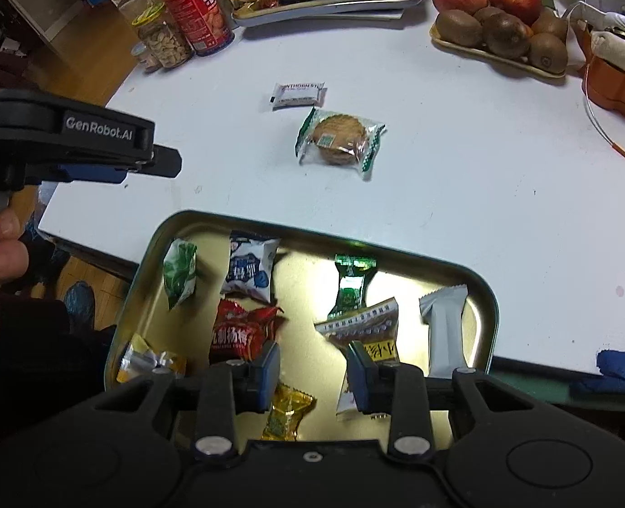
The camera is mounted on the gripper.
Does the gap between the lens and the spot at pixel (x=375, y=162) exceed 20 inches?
No

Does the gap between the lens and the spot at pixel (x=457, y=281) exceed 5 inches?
Yes

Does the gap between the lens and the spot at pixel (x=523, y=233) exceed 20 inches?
No

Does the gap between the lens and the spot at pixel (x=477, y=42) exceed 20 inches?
No

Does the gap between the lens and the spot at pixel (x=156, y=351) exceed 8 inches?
Yes

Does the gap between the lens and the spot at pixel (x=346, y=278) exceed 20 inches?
No

